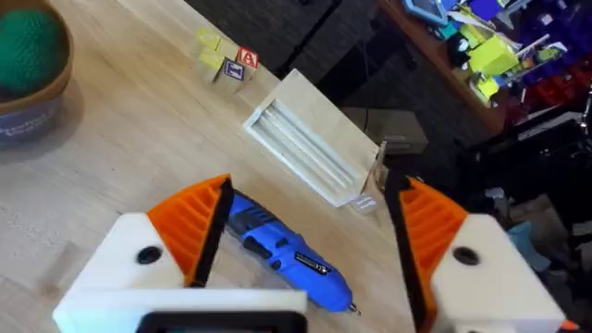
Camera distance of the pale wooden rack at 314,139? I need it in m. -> Roughly 0.477 m
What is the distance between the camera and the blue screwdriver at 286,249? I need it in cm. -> Roughly 38.2 cm
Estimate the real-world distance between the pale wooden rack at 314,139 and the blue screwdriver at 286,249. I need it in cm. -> Roughly 16.6 cm
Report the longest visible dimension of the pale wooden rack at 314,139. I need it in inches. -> Roughly 7.3 in
